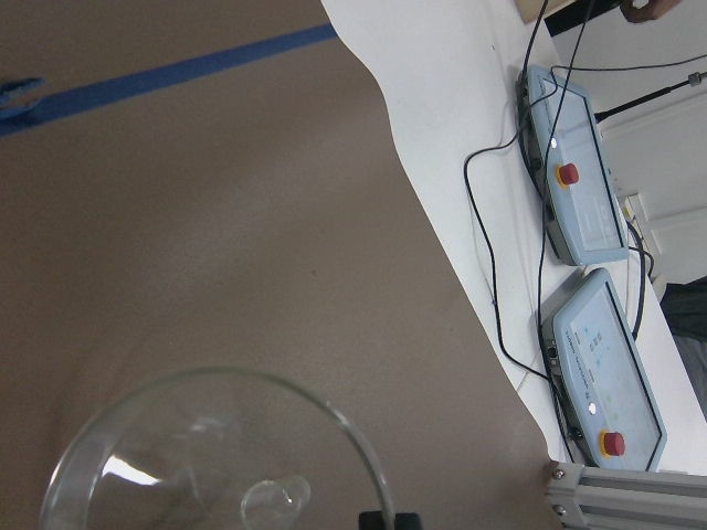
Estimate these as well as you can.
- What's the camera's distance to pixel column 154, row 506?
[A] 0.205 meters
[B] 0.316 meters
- [A]
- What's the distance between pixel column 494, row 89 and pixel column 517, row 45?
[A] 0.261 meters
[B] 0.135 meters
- [B]
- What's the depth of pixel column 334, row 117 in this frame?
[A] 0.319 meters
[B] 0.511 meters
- [A]
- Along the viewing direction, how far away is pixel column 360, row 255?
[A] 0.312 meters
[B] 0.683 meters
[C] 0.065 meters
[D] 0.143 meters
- [A]
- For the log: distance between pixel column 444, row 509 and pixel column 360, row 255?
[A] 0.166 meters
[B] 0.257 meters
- [A]
